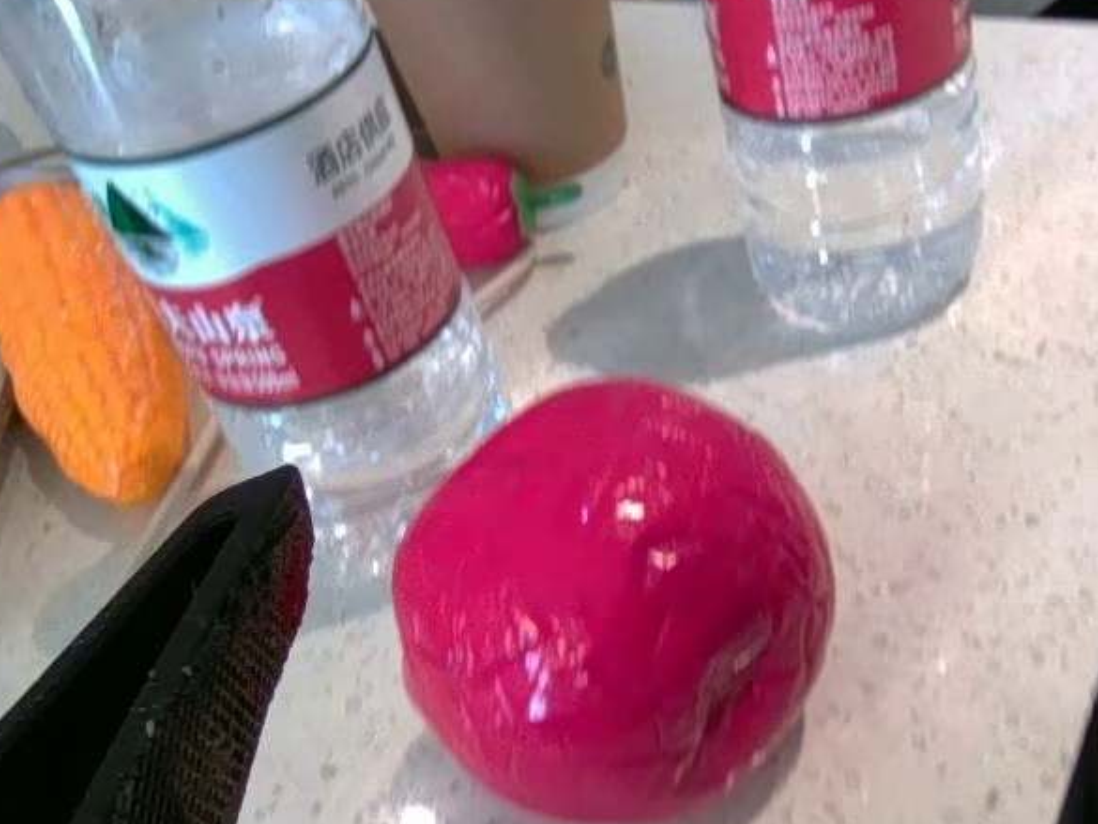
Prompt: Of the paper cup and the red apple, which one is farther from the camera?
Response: The paper cup

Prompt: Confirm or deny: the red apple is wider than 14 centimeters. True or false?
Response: False

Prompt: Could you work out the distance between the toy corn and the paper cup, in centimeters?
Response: Roughly 14.4 centimeters

